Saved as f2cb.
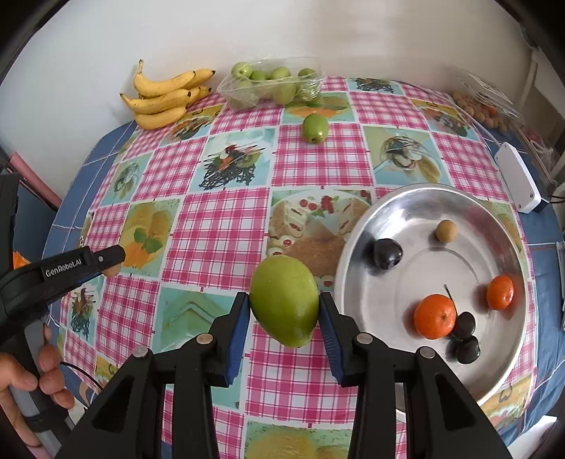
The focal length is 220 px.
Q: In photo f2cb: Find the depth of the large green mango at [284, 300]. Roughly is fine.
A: Approximately 10 cm.
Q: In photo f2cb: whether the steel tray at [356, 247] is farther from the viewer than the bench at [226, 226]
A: No.
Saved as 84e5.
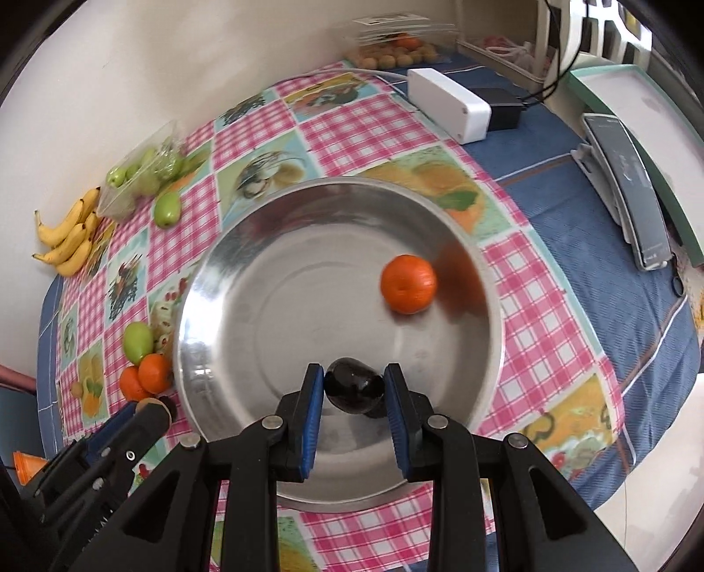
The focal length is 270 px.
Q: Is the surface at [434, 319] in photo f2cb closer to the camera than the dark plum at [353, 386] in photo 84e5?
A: No.
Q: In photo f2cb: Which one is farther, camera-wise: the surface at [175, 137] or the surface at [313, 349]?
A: The surface at [175, 137].
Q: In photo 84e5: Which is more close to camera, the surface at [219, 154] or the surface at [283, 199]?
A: The surface at [283, 199].
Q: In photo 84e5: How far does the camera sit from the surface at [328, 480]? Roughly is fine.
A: Approximately 15 cm.
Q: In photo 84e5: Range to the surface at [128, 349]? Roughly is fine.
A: Approximately 20 cm.
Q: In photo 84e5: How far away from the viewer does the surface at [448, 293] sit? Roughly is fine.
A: Approximately 17 cm.
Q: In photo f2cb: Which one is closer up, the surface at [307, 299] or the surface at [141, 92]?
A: The surface at [307, 299].
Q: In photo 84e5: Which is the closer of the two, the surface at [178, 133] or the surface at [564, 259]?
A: The surface at [564, 259].
